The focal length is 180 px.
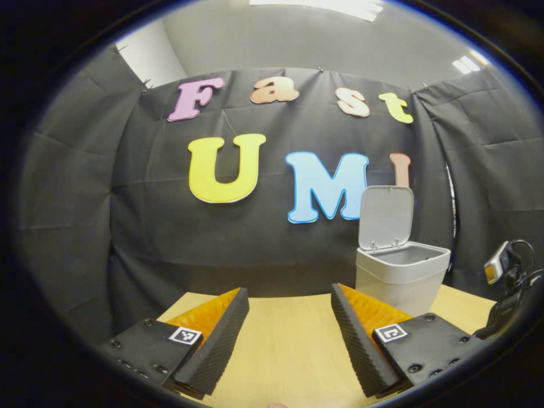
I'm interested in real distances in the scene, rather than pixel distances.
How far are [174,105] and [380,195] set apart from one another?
114.8 centimetres

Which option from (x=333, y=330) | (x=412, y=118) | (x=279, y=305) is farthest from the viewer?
(x=412, y=118)

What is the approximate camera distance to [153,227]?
27.88 inches

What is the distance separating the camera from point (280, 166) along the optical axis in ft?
2.451

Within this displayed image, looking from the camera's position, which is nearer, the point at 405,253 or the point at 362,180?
the point at 405,253

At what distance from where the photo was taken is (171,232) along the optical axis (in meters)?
0.713

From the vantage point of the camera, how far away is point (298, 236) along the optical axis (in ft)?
2.436

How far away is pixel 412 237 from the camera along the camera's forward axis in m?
0.755

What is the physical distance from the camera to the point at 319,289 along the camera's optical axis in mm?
732

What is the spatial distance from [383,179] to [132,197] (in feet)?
4.190

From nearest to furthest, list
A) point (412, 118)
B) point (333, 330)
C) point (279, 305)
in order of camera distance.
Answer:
point (333, 330) < point (279, 305) < point (412, 118)

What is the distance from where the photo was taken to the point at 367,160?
766mm

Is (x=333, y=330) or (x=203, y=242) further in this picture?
(x=203, y=242)

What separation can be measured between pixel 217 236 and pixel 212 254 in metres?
0.092

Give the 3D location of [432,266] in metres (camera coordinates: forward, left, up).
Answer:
(0.255, -0.345, -0.151)

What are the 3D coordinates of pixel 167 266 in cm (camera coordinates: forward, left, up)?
(70.9, 50.1, -32.4)

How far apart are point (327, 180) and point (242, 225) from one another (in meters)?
0.415

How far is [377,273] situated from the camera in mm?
341

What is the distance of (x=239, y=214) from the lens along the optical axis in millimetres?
729

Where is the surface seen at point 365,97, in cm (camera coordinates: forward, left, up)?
(78.2, -52.9, 72.3)

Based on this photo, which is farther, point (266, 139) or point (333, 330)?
point (266, 139)

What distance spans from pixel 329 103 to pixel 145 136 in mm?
1021

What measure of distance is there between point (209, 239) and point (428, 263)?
75.2 centimetres
